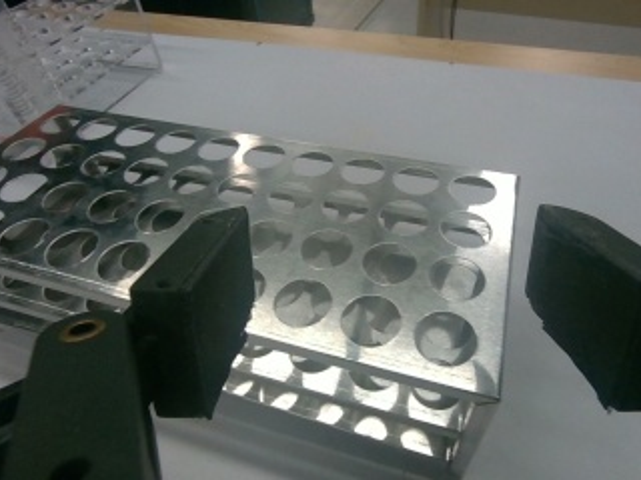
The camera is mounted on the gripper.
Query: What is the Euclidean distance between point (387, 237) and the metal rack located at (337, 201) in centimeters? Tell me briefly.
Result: I'd say 2.8 cm.
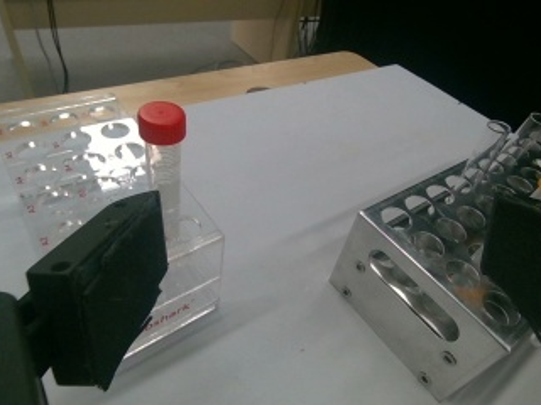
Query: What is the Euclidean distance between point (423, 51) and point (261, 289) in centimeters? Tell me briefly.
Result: I'd say 108.0 cm.
